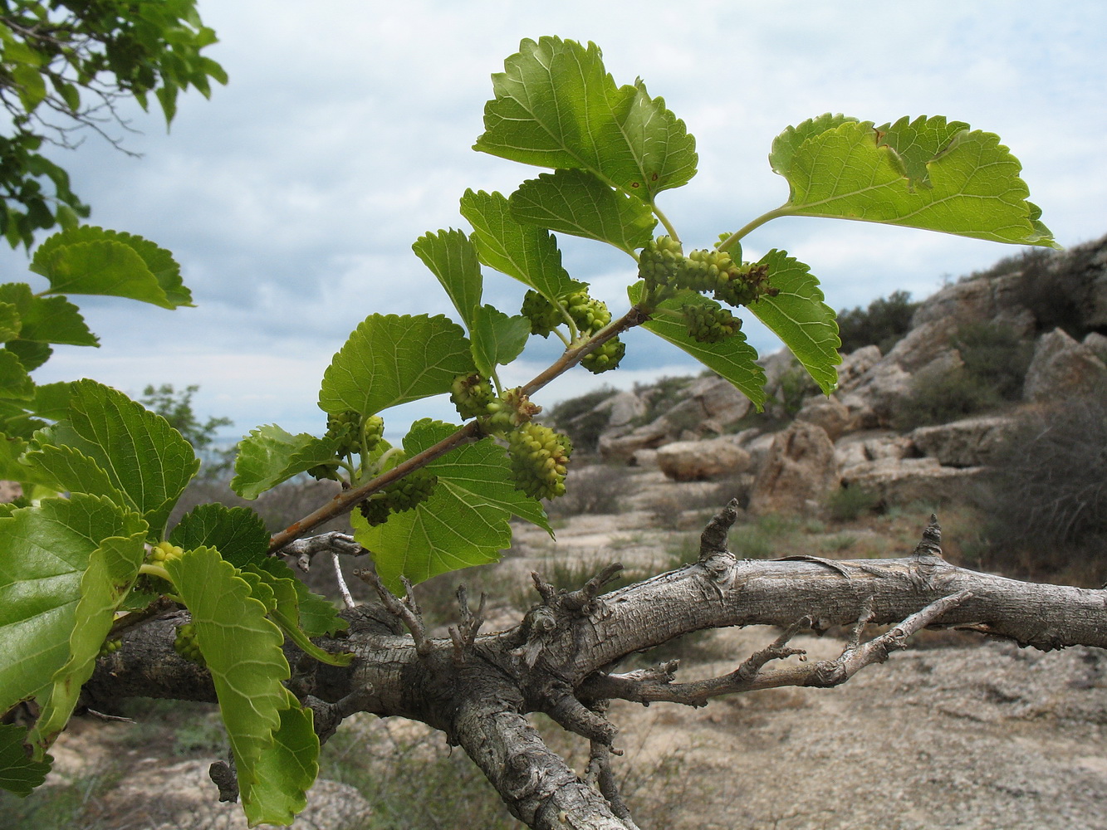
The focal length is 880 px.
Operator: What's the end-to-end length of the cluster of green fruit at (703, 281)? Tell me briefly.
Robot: Estimated 31mm.
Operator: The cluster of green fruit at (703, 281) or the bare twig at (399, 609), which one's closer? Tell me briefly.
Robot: The cluster of green fruit is the nearer one.
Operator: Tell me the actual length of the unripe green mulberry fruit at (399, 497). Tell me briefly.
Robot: Looks like 20mm.
